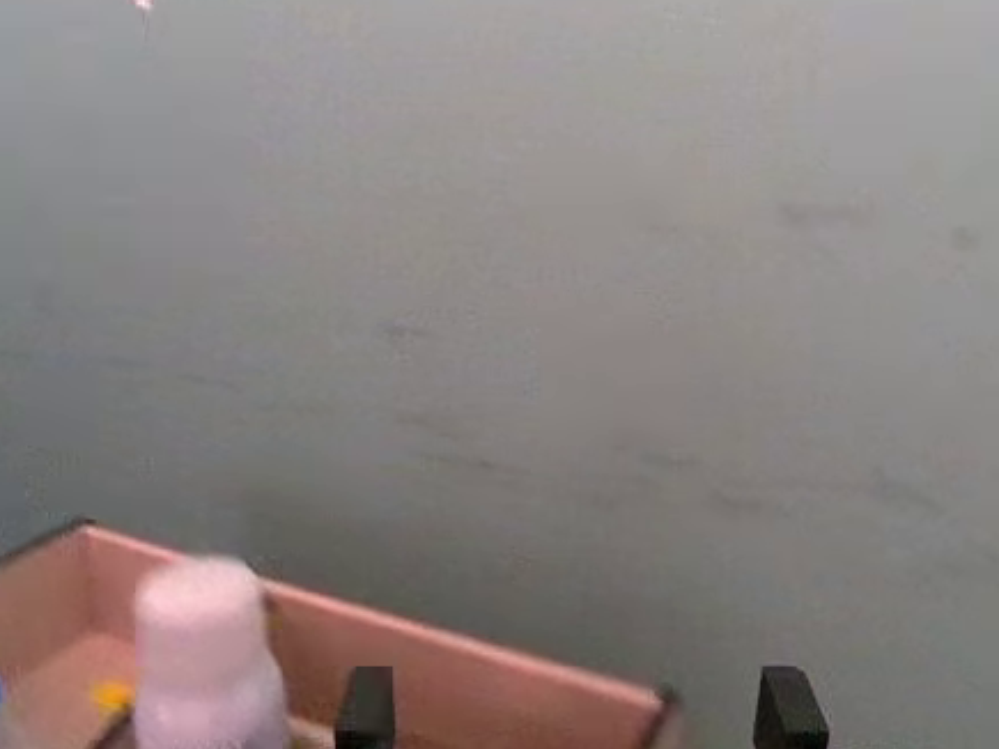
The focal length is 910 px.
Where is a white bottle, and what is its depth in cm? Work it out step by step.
Pixel: (210, 690)
Edges: (136, 742), (289, 727)
Size in the image = sqrt((289 - 136)^2 + (742 - 727)^2) = 154 px
Physical size ≈ 4.3 cm
Depth = focal length * physical size / size in the image = 910 * 4.3 / 154 = 25.4 cm
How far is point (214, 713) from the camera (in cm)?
25.7
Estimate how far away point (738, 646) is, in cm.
39.4
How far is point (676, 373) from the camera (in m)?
0.364
